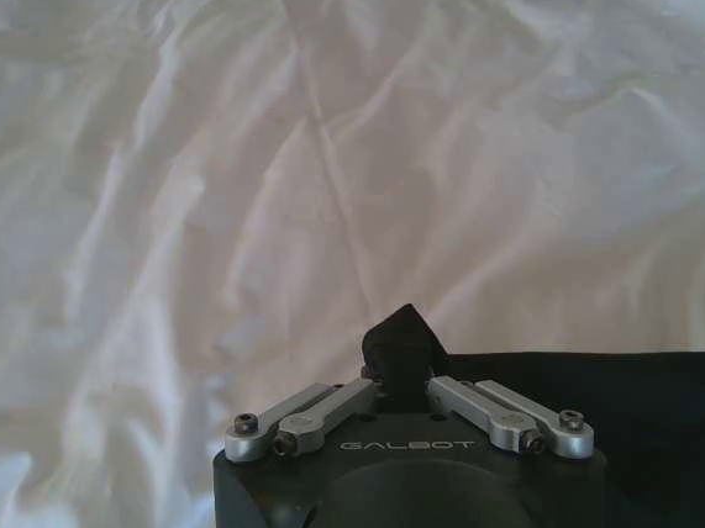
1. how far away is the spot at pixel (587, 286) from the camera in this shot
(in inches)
13.7 inches
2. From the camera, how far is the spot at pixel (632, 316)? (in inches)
13.0 inches
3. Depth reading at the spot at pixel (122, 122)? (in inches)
20.0 inches
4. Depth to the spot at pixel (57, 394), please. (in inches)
11.5 inches
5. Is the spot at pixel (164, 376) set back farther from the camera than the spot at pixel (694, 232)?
no
